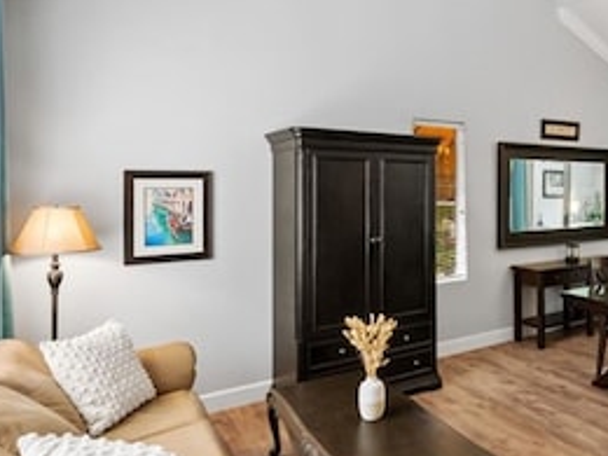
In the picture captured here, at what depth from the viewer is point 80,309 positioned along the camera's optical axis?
402 cm

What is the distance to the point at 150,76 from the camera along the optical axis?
4019 millimetres

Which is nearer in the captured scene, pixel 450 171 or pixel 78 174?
pixel 78 174

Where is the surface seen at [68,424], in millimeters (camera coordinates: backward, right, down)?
(-2694, -856, 769)

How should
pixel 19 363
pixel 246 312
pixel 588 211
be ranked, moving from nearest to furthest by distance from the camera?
1. pixel 19 363
2. pixel 246 312
3. pixel 588 211

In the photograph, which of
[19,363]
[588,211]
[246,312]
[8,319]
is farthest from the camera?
[588,211]

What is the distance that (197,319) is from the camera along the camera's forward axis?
13.8 ft

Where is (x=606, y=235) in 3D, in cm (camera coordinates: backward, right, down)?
(-565, 333, 9)

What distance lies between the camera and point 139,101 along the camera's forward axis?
401 cm

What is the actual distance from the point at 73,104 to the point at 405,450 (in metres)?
2.85

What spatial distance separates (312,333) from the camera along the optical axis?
13.0ft

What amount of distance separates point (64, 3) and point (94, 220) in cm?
131

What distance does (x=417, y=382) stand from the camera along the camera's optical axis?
4199 mm

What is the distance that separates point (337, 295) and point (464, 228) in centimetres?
163

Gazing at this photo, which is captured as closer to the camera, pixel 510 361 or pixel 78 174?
pixel 78 174

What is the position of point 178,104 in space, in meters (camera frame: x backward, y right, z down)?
(-4.08, -0.73, -0.83)

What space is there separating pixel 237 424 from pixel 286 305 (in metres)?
0.79

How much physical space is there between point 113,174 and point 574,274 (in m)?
3.98

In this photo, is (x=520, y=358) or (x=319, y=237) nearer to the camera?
(x=319, y=237)

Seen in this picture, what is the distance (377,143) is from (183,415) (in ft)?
6.83

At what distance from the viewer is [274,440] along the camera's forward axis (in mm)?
3364

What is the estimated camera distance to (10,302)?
3.68 meters

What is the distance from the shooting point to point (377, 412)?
2639 millimetres
